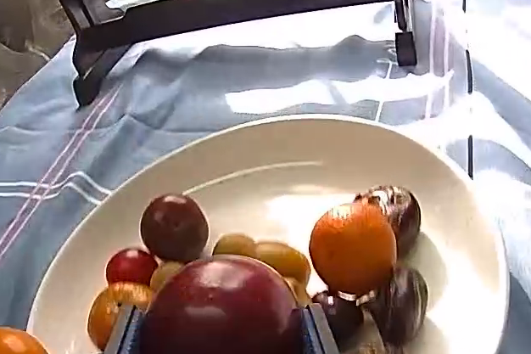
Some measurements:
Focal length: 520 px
Tell me if the small orange at (354,250) would slide into a 1 inch opening without touching the sides.
A: Yes
B: No
B: No
Okay, the small orange at (354,250) versus the white plate: which one's closer to the camera?
A: the white plate
B: the small orange
B: the small orange
